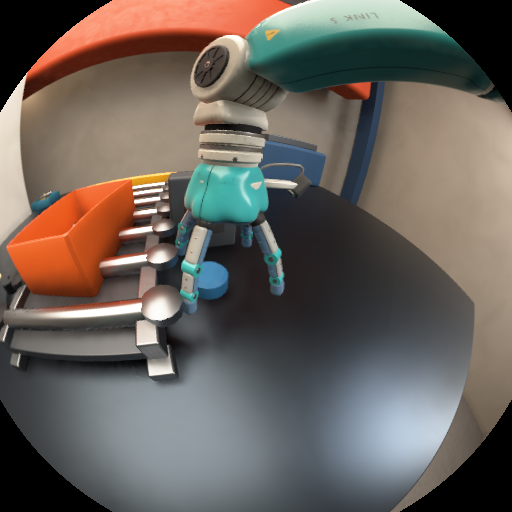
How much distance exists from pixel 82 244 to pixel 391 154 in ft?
6.948

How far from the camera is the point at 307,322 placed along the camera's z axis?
22.5cm

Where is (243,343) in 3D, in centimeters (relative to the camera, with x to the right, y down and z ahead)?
(-1.5, 10.3, 19.0)

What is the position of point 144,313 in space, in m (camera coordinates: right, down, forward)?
(-0.100, 0.051, 0.131)

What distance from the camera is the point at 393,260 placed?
16.02 inches

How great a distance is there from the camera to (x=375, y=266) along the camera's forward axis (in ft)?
1.199

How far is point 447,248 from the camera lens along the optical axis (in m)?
0.860

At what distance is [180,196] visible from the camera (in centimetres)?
25.0

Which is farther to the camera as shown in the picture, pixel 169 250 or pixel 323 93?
pixel 323 93

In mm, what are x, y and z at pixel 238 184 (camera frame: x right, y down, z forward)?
(-14, -57, 133)

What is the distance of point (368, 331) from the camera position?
8.49 inches

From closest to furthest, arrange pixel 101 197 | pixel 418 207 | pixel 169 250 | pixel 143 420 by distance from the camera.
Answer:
pixel 143 420 < pixel 169 250 < pixel 101 197 < pixel 418 207

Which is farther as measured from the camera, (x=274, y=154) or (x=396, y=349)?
(x=274, y=154)

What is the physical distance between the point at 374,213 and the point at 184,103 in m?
2.020

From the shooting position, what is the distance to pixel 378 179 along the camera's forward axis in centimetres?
141.9

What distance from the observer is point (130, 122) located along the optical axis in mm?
774

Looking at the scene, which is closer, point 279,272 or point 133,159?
point 279,272

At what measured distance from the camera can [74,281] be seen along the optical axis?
126mm

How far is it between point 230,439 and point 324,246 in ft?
1.329

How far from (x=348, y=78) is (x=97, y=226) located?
29.4 cm

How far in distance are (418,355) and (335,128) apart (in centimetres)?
201.5

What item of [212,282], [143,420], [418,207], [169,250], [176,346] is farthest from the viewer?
[418,207]

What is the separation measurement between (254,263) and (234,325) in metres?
0.131
